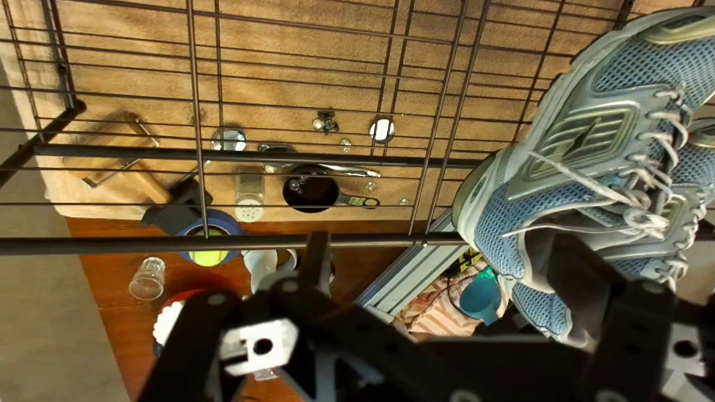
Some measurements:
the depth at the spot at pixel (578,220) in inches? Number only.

12.2

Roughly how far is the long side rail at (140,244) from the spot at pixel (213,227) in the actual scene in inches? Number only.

14.1

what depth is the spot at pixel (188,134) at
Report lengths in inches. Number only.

24.2

